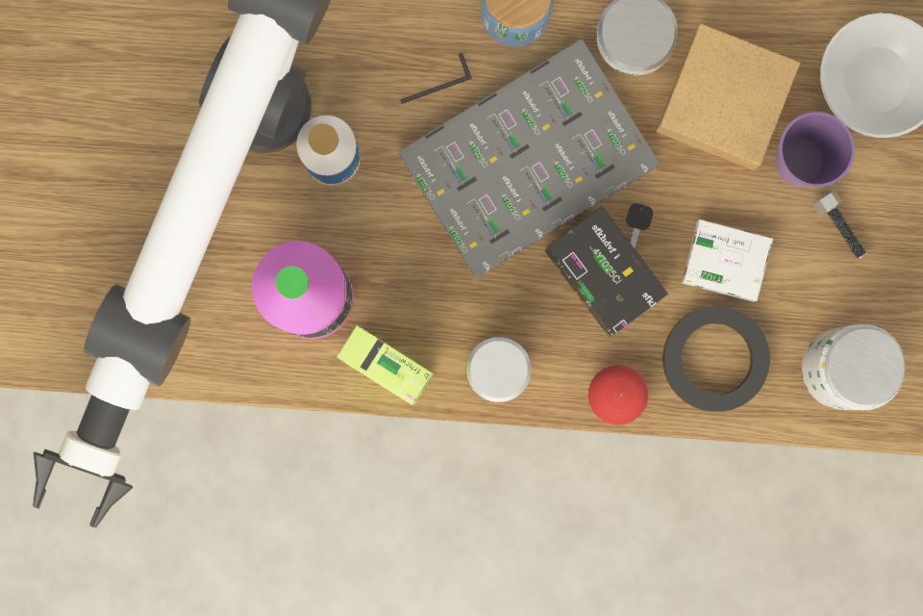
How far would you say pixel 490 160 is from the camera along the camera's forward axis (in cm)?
235.3

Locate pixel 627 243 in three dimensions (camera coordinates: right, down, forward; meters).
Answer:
(0.172, -0.066, 2.295)

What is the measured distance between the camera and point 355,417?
327.3cm

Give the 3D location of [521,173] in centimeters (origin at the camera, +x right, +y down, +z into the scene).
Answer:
(6.4, -14.2, 235.3)

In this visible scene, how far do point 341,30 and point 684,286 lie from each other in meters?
0.459

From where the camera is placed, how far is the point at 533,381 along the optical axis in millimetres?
2369

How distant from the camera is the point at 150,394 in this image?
2367mm

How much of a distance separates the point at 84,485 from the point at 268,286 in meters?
1.254

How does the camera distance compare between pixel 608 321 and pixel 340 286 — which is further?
pixel 608 321

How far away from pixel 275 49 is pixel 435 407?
0.446m

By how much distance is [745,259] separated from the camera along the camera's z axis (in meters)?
2.347

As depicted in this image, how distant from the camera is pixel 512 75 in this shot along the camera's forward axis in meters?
2.383

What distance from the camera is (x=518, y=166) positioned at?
92.64 inches

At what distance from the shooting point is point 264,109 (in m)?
2.181

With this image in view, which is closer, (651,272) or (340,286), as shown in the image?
(340,286)

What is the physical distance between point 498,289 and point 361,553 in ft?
3.242
